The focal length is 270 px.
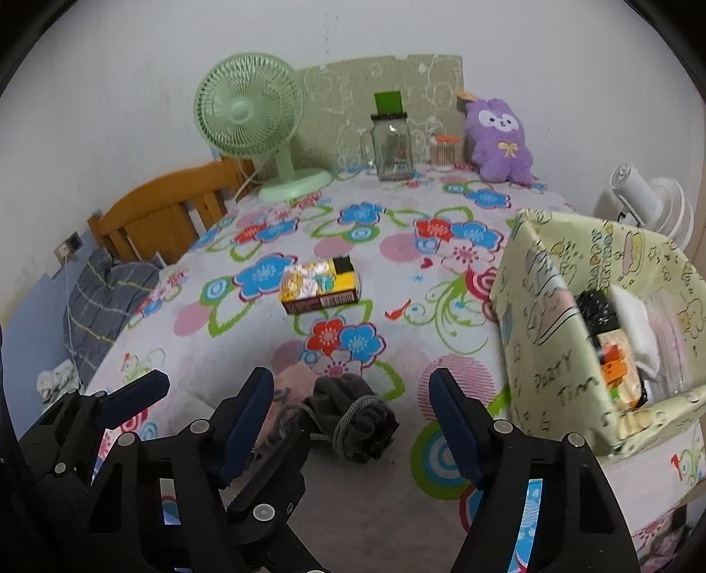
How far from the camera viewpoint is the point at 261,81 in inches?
12.71

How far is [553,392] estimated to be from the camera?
0.092 m

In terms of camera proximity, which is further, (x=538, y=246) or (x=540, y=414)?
(x=538, y=246)

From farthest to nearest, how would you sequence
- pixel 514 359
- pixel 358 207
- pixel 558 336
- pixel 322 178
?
1. pixel 322 178
2. pixel 358 207
3. pixel 514 359
4. pixel 558 336

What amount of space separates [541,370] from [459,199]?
1.202ft

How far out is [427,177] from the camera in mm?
503

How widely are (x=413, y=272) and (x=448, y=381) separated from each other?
19.2cm

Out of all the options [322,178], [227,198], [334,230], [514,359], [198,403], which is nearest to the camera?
[514,359]

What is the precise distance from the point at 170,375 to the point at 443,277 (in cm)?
30.0

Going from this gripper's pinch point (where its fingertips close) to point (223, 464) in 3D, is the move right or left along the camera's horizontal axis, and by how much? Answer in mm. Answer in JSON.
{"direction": "left", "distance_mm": 39}

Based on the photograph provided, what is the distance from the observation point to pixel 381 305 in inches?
9.97

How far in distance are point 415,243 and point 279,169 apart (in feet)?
1.267

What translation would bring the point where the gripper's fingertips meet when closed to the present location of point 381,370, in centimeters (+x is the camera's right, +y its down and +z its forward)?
(2.2, 1.5, 7.2)

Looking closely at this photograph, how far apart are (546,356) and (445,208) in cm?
33.2

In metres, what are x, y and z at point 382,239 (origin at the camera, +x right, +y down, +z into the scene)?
(0.040, -0.080, 0.340)

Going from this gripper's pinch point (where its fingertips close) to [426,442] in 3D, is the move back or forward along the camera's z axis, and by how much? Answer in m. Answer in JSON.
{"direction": "forward", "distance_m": 0.025}

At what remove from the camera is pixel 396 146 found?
449 mm

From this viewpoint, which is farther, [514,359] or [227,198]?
[227,198]

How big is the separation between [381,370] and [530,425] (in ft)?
0.385

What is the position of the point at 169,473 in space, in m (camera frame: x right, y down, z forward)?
(-0.055, 0.052, 0.057)

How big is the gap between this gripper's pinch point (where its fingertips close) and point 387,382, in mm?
72

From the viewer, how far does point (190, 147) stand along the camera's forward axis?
60.8 centimetres

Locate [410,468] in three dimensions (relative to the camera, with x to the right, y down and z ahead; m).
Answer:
(0.037, 0.103, 0.143)

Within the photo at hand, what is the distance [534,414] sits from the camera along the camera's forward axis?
0.359 feet

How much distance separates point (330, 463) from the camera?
15.4 centimetres

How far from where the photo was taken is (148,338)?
275 millimetres
